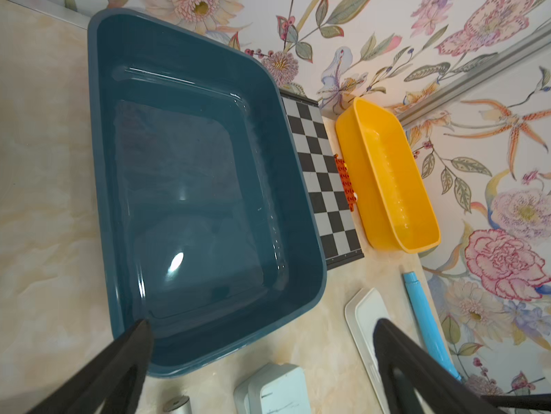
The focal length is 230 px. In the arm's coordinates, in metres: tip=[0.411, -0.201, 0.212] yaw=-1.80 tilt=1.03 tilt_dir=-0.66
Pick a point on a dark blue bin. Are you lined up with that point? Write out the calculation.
Dark blue bin: at (215, 266)
Going straight down, the gripper lands at: (155, 322)
Gap right in the image ~ 0.060 m
Gap up in the image ~ 0.059 m
Image right, in the arm's axes = (cos(yaw), sin(yaw)) = (cos(-1.80), sin(-1.80)) = (-0.227, -0.974)
Image up, in the arm's axes = (-sin(yaw), cos(yaw)) = (0.974, -0.227)
Move = gap right * image right + gap up * image up = 0.060 * (-0.227, -0.974) + 0.059 * (0.974, -0.227) = (0.044, -0.072) m
Target = tip + move = (0.411, -0.201) + (0.044, -0.072) = (0.455, -0.273) m
Length of the move = sqrt(0.044**2 + (-0.072)**2) = 0.084 m
Lined up (within 0.02 m)? 0.084 >= 0.02, so no
